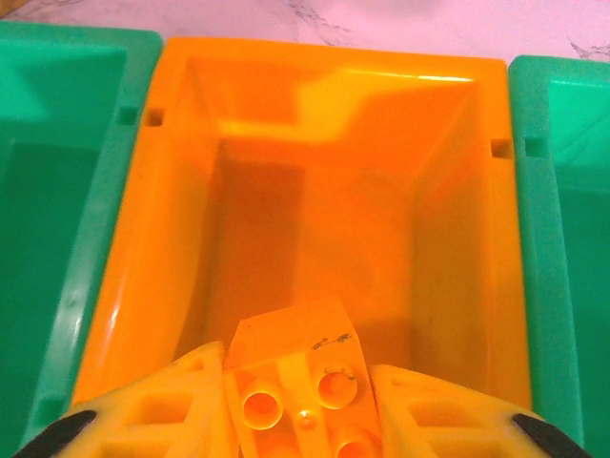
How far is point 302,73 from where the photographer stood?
0.131m

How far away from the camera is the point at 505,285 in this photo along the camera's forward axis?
10.8cm

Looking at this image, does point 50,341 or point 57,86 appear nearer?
point 50,341

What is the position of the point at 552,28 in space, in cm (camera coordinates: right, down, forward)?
(15.1, -12.4, 22.7)

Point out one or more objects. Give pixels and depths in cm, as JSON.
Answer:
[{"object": "yellow-orange brick", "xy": [291, 367], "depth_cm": 8.0}, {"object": "orange bin", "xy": [314, 191], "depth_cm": 19.3}]

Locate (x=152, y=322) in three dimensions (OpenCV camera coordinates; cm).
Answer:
(-4.9, 2.9, 11.9)

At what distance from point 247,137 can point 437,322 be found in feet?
0.366

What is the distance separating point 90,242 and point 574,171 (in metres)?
0.217

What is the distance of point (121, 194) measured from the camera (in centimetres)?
11.5

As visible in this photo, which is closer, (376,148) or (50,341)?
(50,341)

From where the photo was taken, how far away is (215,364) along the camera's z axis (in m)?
0.084

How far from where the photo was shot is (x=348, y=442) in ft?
0.253

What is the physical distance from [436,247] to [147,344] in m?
0.112

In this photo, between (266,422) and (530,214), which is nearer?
(266,422)

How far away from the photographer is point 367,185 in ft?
0.630

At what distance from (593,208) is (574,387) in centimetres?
13.5

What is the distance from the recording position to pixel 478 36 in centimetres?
22.5

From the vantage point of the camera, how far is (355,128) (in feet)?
0.518
